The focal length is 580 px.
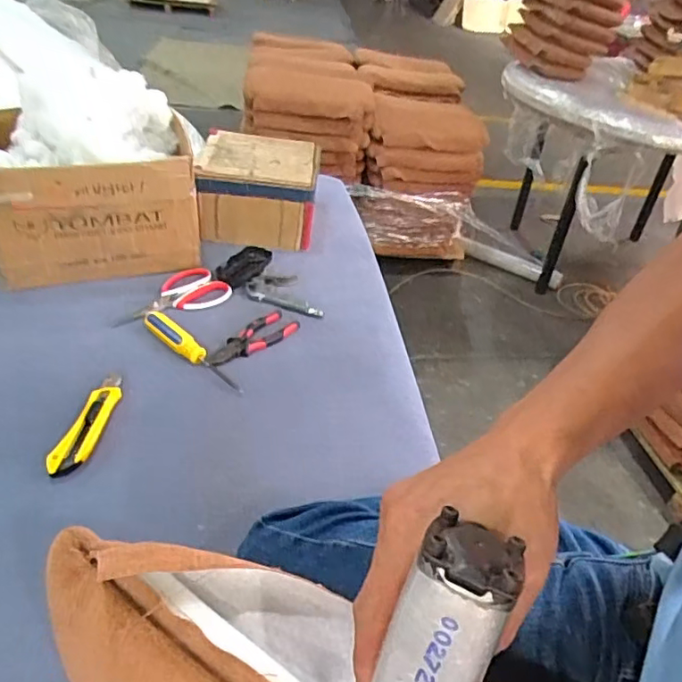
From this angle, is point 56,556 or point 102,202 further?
point 102,202

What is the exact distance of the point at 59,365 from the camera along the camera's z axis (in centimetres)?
76.2

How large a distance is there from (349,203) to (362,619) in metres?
1.06

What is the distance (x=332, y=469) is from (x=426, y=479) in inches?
16.23

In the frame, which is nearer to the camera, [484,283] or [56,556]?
[56,556]

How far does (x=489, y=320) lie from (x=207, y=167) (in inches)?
64.50

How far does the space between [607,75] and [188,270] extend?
2.08 m

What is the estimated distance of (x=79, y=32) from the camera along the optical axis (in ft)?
7.22

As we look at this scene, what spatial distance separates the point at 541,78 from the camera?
223.2 cm

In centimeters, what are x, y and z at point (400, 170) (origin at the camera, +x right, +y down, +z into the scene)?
(22.0, -63.5, 215.1)

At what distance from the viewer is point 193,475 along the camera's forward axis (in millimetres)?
650

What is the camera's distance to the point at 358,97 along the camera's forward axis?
226.2 centimetres

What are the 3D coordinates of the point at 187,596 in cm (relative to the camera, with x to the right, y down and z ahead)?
(-8.9, 14.7, 33.3)

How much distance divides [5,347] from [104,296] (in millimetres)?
171

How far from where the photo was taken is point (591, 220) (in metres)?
2.15

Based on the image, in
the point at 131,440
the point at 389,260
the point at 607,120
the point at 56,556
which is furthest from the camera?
the point at 389,260

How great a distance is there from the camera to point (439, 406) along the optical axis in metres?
1.86

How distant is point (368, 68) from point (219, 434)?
2.30 metres

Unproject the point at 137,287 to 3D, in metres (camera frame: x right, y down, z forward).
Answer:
(-0.321, -0.084, 0.912)

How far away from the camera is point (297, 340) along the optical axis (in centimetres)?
85.7

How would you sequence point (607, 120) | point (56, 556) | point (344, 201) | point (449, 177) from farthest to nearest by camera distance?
point (449, 177) → point (607, 120) → point (344, 201) → point (56, 556)

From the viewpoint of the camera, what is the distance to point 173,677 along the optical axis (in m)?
0.31

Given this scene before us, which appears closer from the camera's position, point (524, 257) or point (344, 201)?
point (344, 201)
